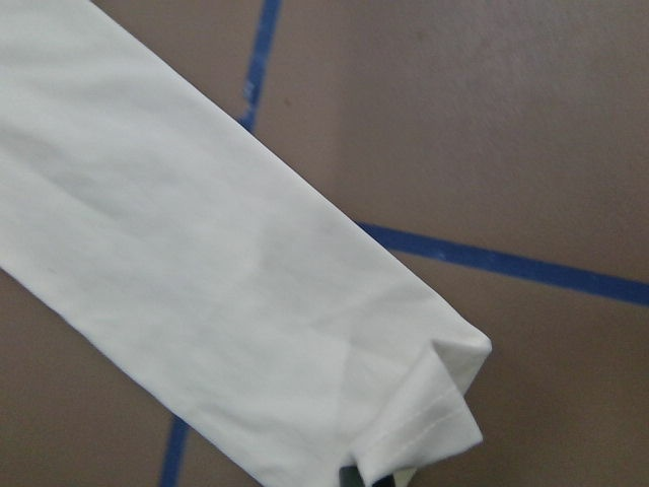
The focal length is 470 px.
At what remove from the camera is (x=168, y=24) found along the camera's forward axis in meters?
0.260

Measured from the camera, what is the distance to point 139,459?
0.814 feet

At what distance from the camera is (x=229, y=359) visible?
237 millimetres

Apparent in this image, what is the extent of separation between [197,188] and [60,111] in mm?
92

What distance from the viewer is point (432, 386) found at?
0.635 feet

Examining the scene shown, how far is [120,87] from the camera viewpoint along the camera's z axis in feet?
0.834

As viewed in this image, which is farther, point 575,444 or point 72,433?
point 72,433

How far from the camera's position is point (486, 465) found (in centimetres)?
21.7

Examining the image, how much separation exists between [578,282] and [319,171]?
133mm

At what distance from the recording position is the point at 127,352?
24.8cm

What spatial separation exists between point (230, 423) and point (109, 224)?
4.85 inches

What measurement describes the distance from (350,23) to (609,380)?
212 millimetres

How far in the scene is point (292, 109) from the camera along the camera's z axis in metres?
0.245

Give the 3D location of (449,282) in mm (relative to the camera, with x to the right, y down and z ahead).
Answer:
(60, 20, 225)

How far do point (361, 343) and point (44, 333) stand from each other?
17.9cm

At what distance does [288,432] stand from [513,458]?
10.6cm

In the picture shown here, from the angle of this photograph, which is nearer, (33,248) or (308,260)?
(308,260)

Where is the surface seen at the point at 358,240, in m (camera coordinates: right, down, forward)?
(0.016, -0.001, 0.228)

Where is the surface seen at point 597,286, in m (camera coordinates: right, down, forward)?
(0.124, 0.020, 0.214)

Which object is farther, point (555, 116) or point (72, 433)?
point (72, 433)

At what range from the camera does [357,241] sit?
0.750 feet
